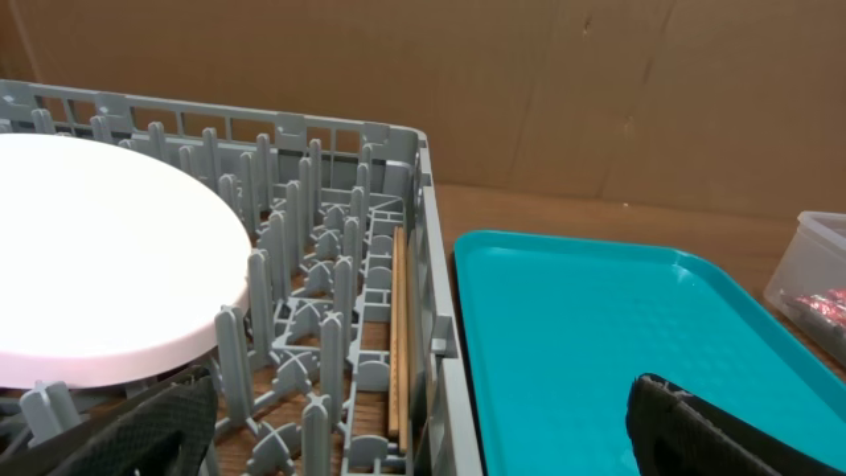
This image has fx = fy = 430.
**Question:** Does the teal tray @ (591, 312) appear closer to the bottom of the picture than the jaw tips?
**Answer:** no

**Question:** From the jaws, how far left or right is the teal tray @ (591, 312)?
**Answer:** 15.5 centimetres right

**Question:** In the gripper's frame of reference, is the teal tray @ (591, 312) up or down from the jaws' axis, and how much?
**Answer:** 16.4 centimetres down

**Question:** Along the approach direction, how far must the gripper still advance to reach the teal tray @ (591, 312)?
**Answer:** 25.7 centimetres

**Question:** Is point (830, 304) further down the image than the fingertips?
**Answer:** no

